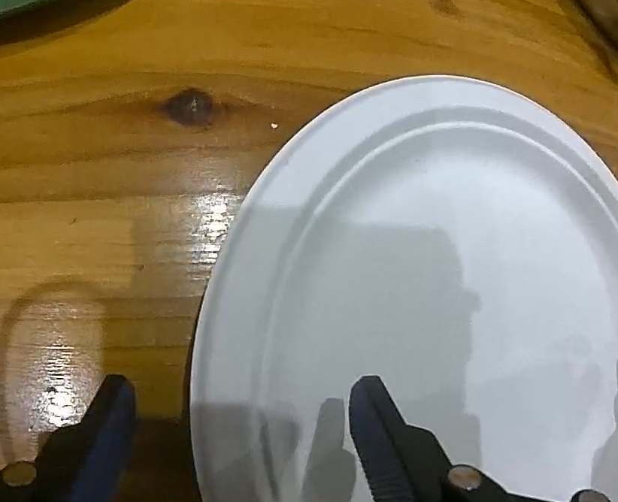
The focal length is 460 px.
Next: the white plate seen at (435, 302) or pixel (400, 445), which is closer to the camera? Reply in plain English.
Pixel (400, 445), I think.
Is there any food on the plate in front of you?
No, it's empty.
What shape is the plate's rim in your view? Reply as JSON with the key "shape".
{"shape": "oval"}
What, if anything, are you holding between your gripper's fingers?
You aren't holding anything between your gripper's fingers.
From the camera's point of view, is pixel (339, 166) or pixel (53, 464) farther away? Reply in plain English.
Looks like pixel (339, 166).
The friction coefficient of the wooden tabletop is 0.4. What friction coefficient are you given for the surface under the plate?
0.4
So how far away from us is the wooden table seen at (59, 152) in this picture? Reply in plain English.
It's roughly 5.5in from the lens.
